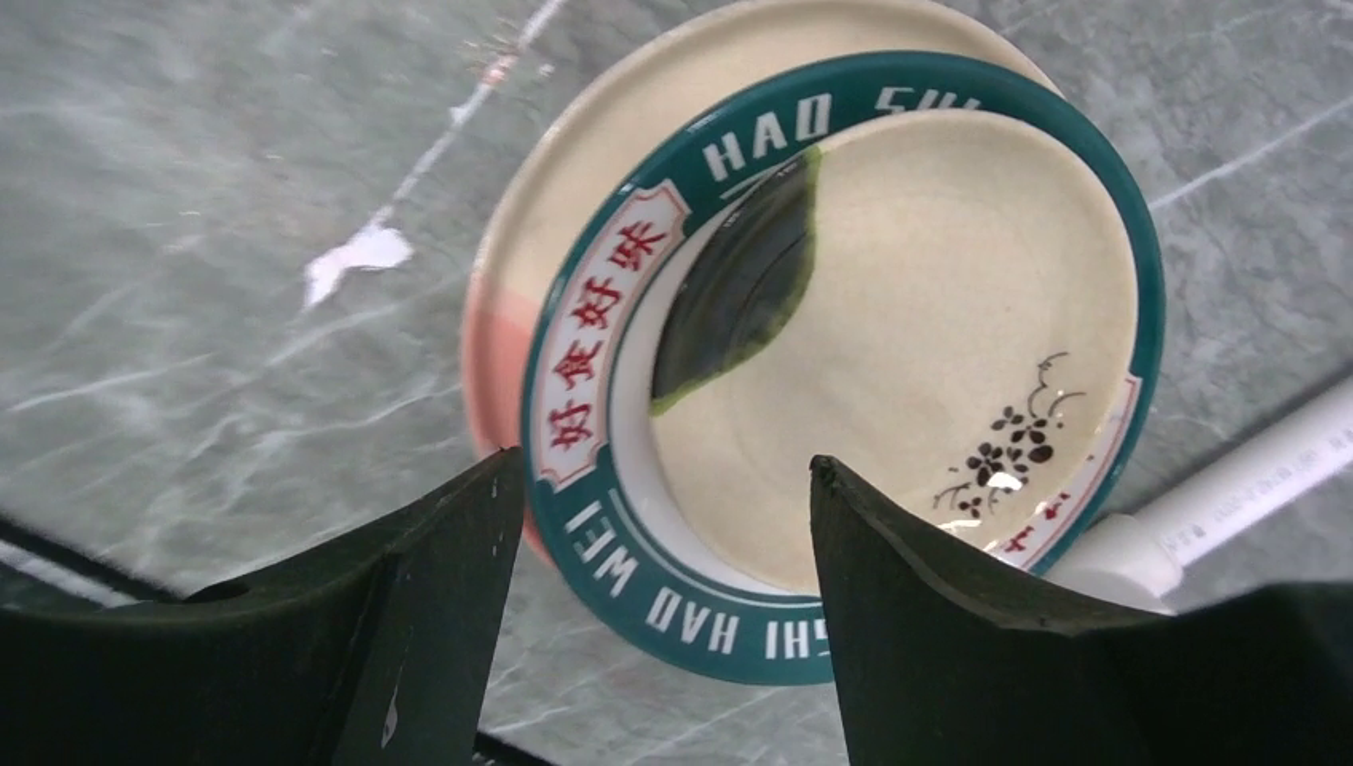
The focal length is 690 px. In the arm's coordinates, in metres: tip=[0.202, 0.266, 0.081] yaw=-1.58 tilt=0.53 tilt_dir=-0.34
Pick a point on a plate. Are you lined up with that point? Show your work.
Plate: at (739, 631)
Where the gripper would land: (636, 379)
Error right in the picture ≈ 0.032 m
Error up in the picture ≈ -0.092 m
Picture right, in the arm's axes = (cos(yaw), sin(yaw)) = (cos(-1.58), sin(-1.58)) = (-0.009, -1.000)
Picture up, in the arm's axes = (-sin(yaw), cos(yaw)) = (1.000, -0.009)
Move = error right · picture right + error up · picture up = 0.032 · (-0.009, -1.000) + (-0.092) · (1.000, -0.009) = (-0.092, -0.031) m
New position = tip + move = (0.202, 0.266) + (-0.092, -0.031) = (0.110, 0.235) m
Distance to move = √((-0.092)² + (-0.031)²) = 0.097 m
Lined up (within 0.02 m)? 0.097 ≥ 0.02, so no
